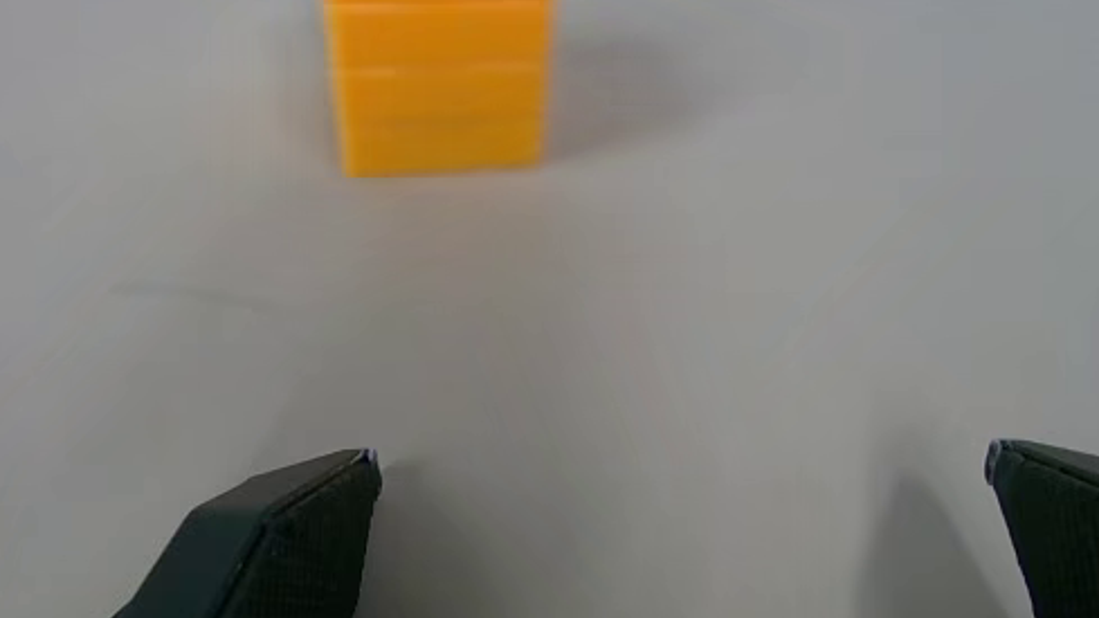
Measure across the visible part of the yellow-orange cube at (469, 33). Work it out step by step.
Actual span ≈ 3.0 cm
Edges: (327, 33), (551, 33)
Span in pixels = 551 - 327 = 224 px
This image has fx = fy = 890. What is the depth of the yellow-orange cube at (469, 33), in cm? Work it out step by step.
Distance from the camera = focal length · actual span / span in pixels = 890 · 3.0 / 224 = 11.9 cm
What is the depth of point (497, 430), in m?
0.11
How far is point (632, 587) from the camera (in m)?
0.10
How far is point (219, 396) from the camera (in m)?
0.11
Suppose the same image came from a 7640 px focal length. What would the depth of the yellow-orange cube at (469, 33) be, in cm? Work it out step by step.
Distance from the camera = focal length · actual span / span in pixels = 7640 · 3.0 / 224 = 102.3 cm
